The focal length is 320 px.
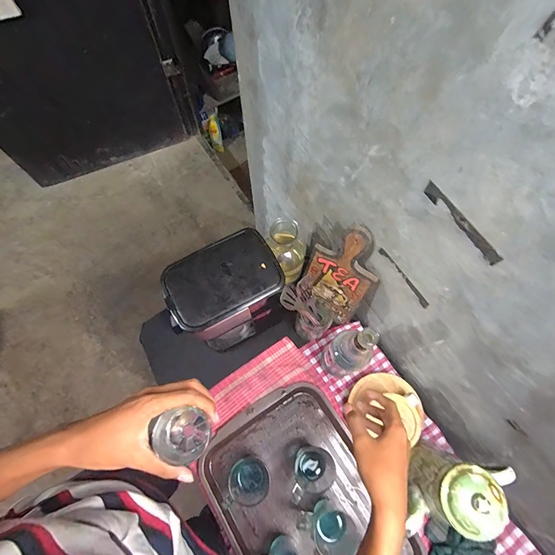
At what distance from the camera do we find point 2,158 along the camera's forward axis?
5.782 feet

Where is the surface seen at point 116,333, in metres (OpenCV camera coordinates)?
(-0.762, 0.265, 1.529)

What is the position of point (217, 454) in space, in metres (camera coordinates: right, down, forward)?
(-0.126, 0.370, 0.676)

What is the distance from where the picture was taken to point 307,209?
0.759m

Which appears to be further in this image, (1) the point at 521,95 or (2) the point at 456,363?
(2) the point at 456,363

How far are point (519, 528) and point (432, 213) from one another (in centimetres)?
65.8

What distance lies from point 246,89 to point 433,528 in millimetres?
993

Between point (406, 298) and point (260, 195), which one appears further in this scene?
point (260, 195)

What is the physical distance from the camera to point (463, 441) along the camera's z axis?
651mm

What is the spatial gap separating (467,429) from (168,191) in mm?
1707

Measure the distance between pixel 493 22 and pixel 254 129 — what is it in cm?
60.9

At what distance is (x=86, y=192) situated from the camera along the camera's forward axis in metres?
1.830

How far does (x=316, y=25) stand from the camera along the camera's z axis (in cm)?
42.2

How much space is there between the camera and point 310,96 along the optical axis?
514 mm

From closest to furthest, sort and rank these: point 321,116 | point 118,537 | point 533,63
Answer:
point 533,63 → point 118,537 → point 321,116

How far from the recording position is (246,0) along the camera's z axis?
531 millimetres

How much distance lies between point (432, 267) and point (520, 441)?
0.312 meters

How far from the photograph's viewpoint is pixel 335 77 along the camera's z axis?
43.7cm

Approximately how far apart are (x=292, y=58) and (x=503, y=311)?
47.8 centimetres

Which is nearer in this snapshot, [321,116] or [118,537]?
[118,537]

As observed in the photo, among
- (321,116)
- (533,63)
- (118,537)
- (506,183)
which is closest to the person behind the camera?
(533,63)

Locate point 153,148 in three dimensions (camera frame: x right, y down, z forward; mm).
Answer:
(-732, -763, 1900)

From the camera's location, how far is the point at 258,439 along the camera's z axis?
2.275 feet
